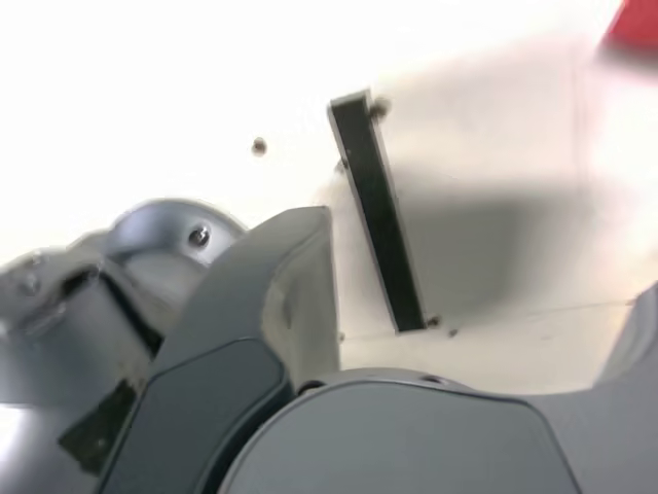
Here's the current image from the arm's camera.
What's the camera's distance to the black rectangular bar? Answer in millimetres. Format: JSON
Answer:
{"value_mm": 201}
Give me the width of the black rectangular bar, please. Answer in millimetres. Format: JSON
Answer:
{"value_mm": 19}
